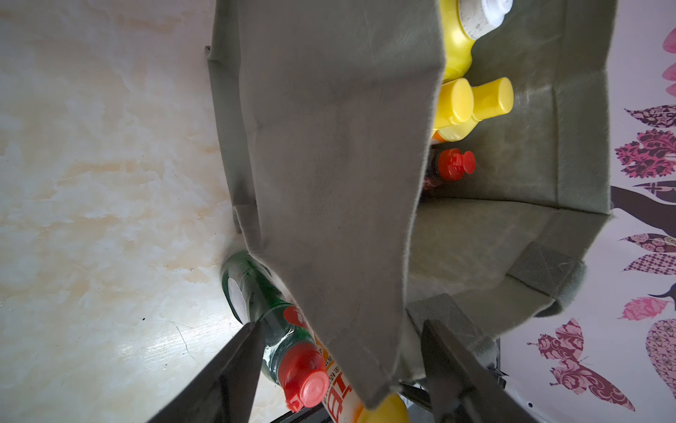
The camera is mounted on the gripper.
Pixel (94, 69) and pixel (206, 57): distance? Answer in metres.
about 0.103 meters
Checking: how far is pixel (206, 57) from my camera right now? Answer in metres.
about 0.278 meters
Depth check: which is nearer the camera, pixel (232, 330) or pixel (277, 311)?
pixel (277, 311)
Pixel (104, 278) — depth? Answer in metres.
about 0.239 meters
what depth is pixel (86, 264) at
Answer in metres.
about 0.232 meters
